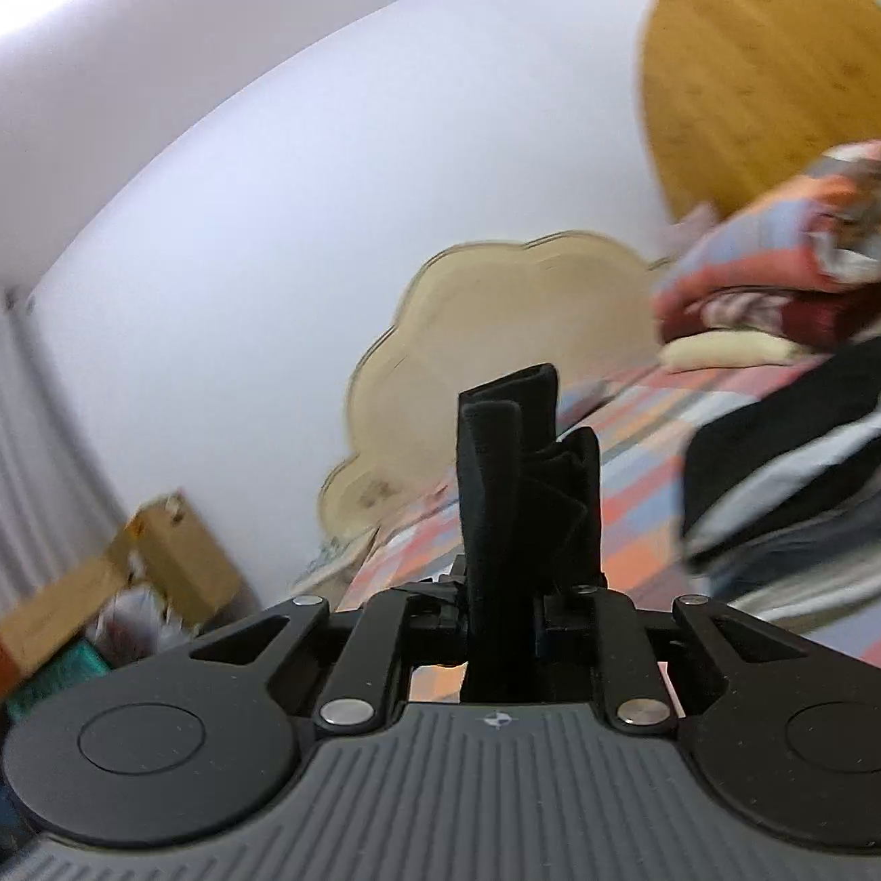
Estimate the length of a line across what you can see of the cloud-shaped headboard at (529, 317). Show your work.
Real span ≈ 133.7 cm
Edge pixels: (345, 432), (636, 252)
Apparent span = √((636 - 345)² + (432 - 252)²) = 342 px
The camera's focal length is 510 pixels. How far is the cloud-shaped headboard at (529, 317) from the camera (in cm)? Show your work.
Distance = focal length · real span / apparent span = 510 · 133.7 / 342 = 199.4 cm
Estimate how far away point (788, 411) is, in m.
0.34
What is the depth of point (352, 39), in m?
1.64
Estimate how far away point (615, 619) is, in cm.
8.3
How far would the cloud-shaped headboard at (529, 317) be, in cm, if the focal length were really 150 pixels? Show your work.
Distance = focal length · real span / apparent span = 150 · 133.7 / 342 = 58.6 cm
